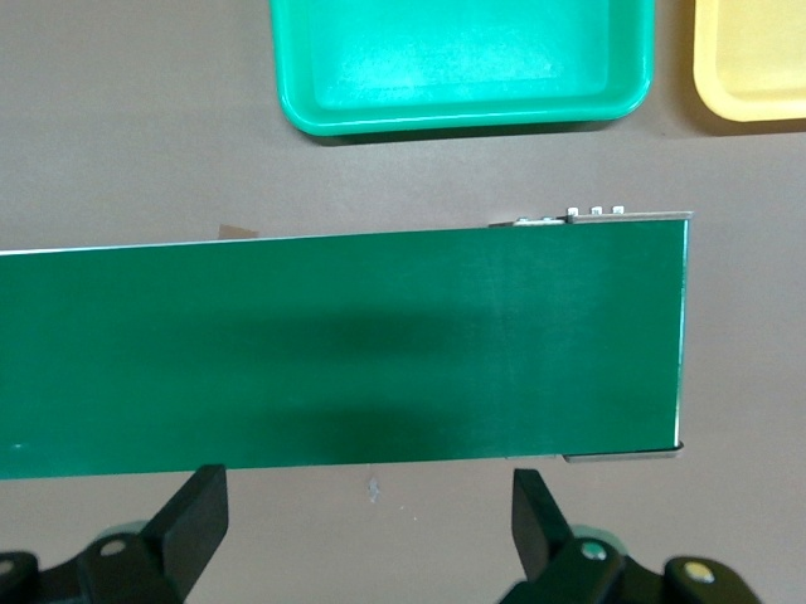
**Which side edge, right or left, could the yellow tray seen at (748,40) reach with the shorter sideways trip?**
Right

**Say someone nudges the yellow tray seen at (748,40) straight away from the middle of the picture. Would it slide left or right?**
Right

